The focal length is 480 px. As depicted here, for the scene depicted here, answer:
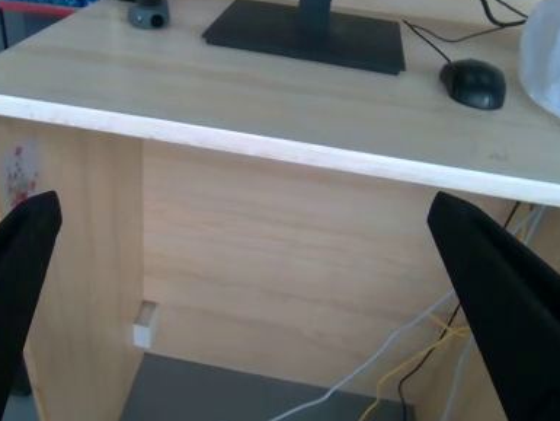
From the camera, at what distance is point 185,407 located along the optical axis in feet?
3.613

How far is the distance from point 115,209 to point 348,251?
461 millimetres

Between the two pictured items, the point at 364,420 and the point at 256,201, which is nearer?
the point at 256,201

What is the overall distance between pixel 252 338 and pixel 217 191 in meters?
0.435

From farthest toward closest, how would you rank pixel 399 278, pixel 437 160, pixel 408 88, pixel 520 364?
pixel 399 278 > pixel 408 88 > pixel 437 160 > pixel 520 364

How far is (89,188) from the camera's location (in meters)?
0.654

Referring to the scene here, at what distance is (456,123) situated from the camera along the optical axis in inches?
17.39

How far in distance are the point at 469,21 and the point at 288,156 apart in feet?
1.655

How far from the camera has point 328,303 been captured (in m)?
1.057

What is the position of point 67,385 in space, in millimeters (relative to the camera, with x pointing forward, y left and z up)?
(727, 350, -289)

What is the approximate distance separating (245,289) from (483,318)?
956mm

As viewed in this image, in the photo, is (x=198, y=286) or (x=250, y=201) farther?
(x=198, y=286)

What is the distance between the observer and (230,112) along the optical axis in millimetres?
394

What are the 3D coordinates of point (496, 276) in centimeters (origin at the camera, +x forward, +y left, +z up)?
(10.7, -4.5, -1.4)

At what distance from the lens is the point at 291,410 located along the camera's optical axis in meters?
1.139

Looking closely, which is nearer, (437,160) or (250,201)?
(437,160)

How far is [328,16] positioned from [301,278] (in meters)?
0.574

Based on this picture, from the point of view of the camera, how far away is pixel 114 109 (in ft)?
1.213

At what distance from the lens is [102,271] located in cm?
79.1

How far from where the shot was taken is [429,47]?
61.1cm

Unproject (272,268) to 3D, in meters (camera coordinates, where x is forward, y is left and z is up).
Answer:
(1.005, 0.020, -0.125)

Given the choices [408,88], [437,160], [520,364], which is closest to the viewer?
[520,364]

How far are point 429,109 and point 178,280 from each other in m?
0.739
